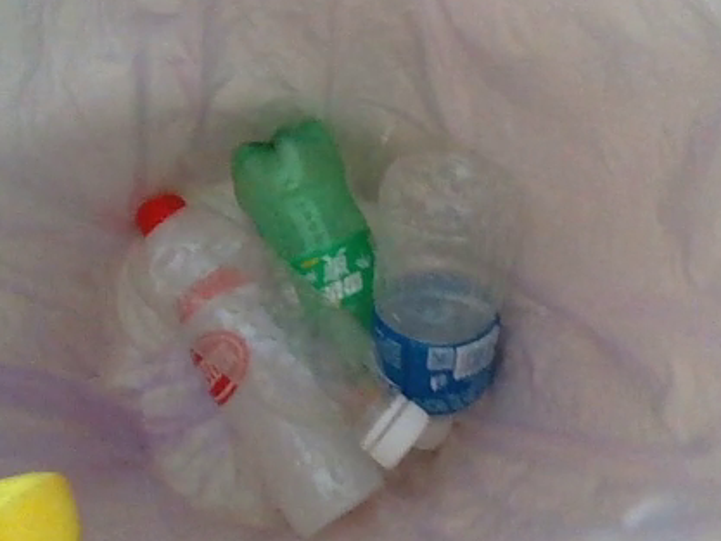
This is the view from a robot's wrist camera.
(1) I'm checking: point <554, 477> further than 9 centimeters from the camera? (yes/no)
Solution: Yes
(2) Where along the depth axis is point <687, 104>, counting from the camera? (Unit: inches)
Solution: About 7.0 inches.
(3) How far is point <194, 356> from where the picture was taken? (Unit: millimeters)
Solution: The depth is 376 millimeters.
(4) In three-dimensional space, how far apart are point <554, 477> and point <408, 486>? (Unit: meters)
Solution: It's about 0.138 meters.
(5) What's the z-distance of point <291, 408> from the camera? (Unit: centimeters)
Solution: 34.1 centimeters, roughly.
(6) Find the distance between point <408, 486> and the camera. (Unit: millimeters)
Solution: That's 336 millimeters.
